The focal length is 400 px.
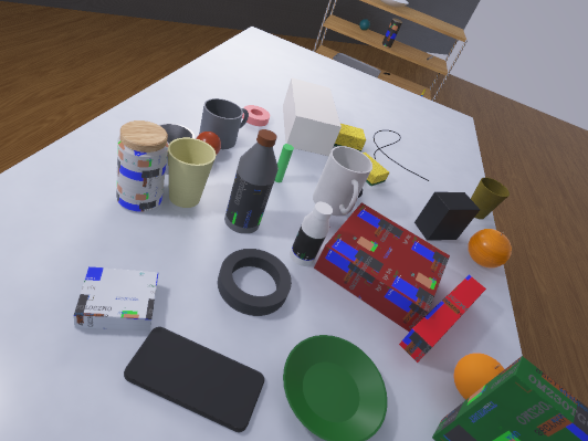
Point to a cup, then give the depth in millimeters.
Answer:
(487,197), 946 millimeters

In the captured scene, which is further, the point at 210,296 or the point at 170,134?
the point at 170,134

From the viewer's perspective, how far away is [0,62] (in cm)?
219.9

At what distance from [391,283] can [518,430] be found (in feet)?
0.829

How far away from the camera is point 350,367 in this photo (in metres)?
0.579

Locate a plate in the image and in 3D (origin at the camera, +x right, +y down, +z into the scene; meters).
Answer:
(335, 389), at (0.056, 0.227, 0.551)

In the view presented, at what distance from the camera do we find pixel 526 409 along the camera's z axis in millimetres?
440

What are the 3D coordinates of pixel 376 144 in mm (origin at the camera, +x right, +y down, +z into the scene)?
(229, -213, 1121)

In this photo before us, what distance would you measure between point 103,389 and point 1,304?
0.173 metres

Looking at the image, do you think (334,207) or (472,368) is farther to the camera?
(334,207)

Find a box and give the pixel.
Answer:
(116, 300)

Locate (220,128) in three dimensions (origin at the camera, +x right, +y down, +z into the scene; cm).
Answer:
(-15.5, -19.4, 85.0)

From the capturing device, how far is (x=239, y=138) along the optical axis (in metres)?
0.940

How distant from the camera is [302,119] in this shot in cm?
92.8

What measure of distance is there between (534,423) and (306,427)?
249mm

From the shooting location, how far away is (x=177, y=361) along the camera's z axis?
510mm

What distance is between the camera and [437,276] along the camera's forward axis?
0.695 meters

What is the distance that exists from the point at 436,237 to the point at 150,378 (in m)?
0.626

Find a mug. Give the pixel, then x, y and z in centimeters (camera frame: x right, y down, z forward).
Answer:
(222, 125), at (-15.0, -20.0, 84.5)

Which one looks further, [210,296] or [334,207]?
[334,207]

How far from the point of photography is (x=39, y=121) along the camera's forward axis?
1.941 m
